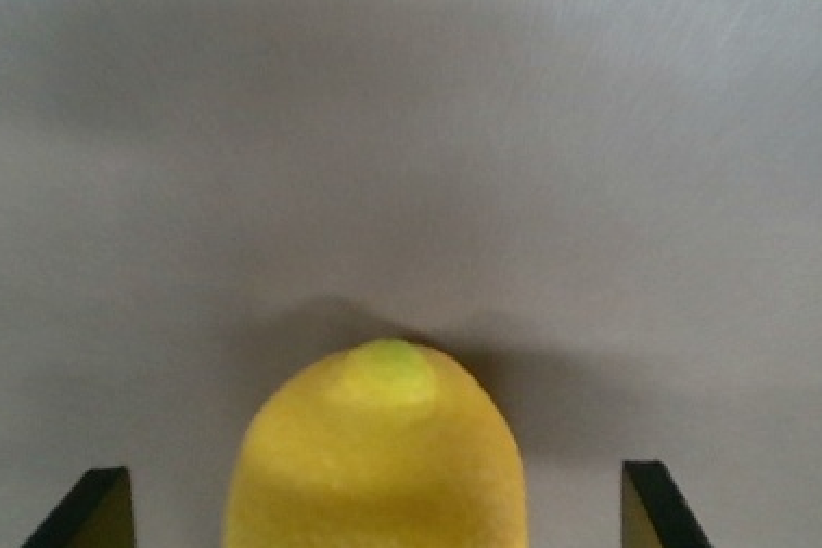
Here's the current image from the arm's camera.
What depth would a depth sensor at the camera report for the lemon?
a) 0.136 metres b) 0.219 metres
a
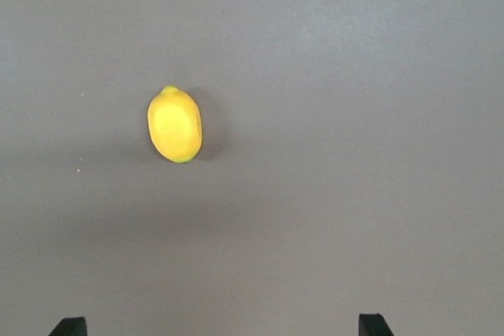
What depth would a depth sensor at the camera report for the lemon at (x=172, y=112)?
a) 0.519 metres b) 0.883 metres
a
